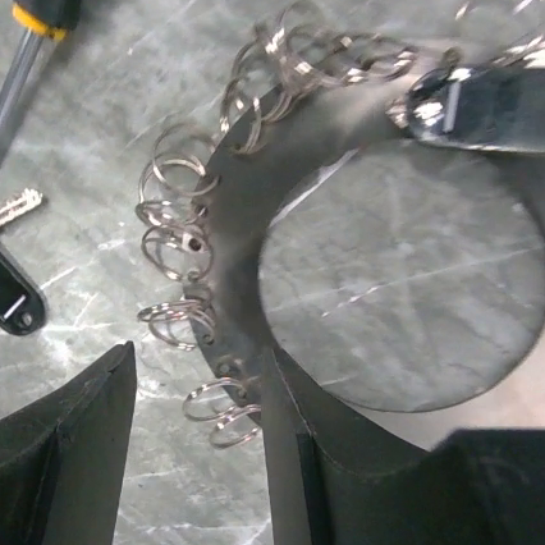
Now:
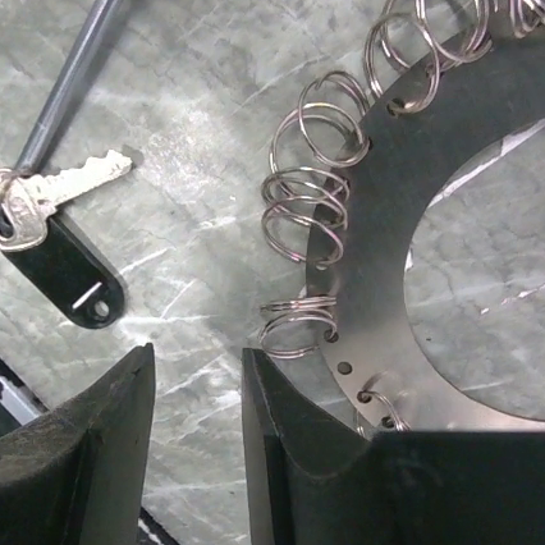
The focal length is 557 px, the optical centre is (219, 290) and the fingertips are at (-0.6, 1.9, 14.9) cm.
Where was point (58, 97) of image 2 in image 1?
out of view
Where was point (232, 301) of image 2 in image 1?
[127, 310]
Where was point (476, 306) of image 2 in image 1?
[318, 310]
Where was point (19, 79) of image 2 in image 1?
out of view
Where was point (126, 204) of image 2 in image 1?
[42, 230]
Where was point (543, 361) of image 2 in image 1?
[377, 357]
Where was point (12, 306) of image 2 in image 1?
out of view
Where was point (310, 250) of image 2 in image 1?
[182, 265]
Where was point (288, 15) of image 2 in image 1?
[152, 81]
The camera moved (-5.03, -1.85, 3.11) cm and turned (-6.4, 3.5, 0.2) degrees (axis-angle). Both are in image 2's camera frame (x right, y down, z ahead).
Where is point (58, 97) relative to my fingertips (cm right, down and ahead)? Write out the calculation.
In image 1: out of view, so can't triangulate
Depth ≈ 15.1 cm
Right of the camera = (x − centre x) × depth ÷ focal length = (58 − 219) × 15.1 ÷ 557 = -4.4 cm
Down from the camera = (y − centre y) × depth ÷ focal length = (97 − 290) × 15.1 ÷ 557 = -5.2 cm
Offset = (right, down, depth) − fingertips = (-4.4, -5.2, 15.1) − (-0.6, 1.9, 14.9) = (-3.8, -7.1, 0.2) cm
Would the fingertips close on that exact spot? no
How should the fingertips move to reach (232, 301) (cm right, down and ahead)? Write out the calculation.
In image 1: (127, 310)
Lens distortion: small
With the camera's turn undone = (127, 310) rotated by (6.4, -3.5, -0.2) degrees = (91, 248)
Parallax in x = 91 − 232 = -141 px
Pixels from centre = 91 − 219 = -128 px
Depth = (focal length × move right − pixels from centre × move ahead) ÷ parallax = (557 × (-5.03) − (-128) × 3.11) ÷ (-141) = (-2801.71 − (-398.08)) ÷ (-141) = -2403.63 ÷ (-141) = 17.0 cm
Right of the camera = (x − centre x) × depth ÷ focal length = (232 − 219) × 17.0 ÷ 557 = 0.4 cm
Down from the camera = (y − centre y) × depth ÷ focal length = (301 − 290) × 17.0 ÷ 557 = 0.3 cm
Offset = (right, down, depth) − fingertips = (0.4, 0.3, 17.0) − (-0.6, 1.9, 14.9) = (1.0, -1.6, 2.1) cm
Would the fingertips close on that exact spot? no
